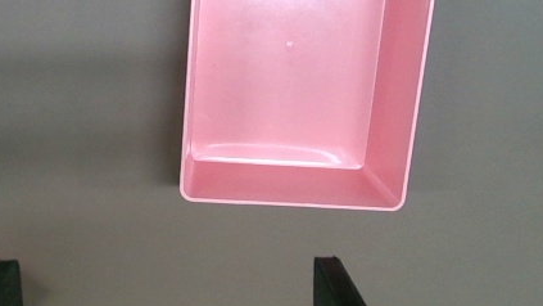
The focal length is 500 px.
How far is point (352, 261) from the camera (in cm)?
65.4
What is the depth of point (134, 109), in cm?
60.8
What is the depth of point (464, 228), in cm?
64.7
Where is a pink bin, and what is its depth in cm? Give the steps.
Pixel: (416, 44)
Opposite edges: (189, 40), (425, 57)
Size in pixels = sqrt((425 - 189)^2 + (57 - 40)^2) = 237 px
True size ≈ 25.7 cm
Distance from the camera = focal length * true size / size in pixels = 500 * 25.7 / 237 = 54.2 cm
